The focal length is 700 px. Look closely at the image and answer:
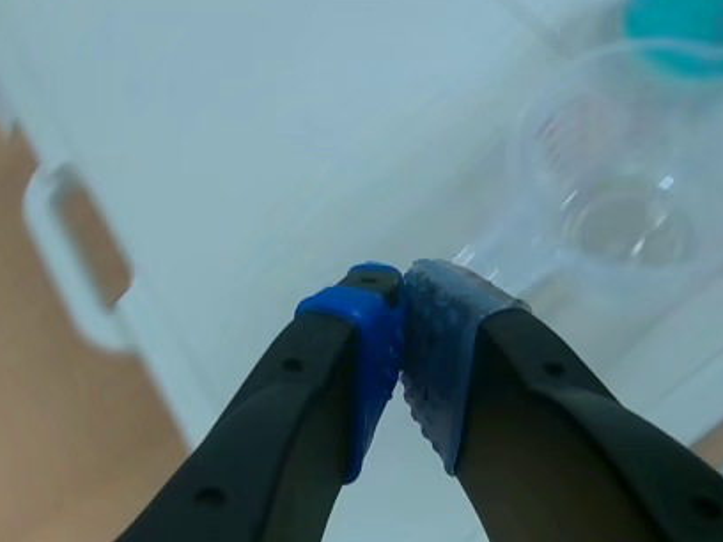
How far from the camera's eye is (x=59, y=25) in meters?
0.460

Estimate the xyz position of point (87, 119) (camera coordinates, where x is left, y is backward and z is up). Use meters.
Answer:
(0.168, -0.422, 0.093)

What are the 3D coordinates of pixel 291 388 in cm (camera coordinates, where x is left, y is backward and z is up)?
(0.9, -8.7, -1.5)

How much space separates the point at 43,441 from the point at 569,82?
0.505 metres

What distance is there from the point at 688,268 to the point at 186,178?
262 millimetres

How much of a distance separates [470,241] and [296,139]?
116 millimetres

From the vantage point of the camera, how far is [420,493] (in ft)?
0.996

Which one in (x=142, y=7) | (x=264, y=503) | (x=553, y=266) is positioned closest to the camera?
(x=264, y=503)

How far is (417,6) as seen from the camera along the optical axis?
0.411 meters

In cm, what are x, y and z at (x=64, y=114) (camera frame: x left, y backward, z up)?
(18.5, -42.6, 9.8)

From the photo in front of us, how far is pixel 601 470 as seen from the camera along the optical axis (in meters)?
0.073

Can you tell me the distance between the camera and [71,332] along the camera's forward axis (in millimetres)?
623

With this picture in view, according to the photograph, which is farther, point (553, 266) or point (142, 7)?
point (142, 7)

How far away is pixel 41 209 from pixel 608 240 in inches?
12.57

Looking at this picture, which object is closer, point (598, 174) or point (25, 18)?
point (598, 174)

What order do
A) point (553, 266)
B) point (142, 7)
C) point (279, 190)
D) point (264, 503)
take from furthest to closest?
point (142, 7), point (279, 190), point (553, 266), point (264, 503)

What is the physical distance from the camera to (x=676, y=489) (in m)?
0.069

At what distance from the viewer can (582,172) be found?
34.9 cm

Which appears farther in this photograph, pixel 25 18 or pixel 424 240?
pixel 25 18

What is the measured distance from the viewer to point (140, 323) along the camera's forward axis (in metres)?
0.357

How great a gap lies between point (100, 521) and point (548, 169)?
443mm

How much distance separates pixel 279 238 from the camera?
1.198ft
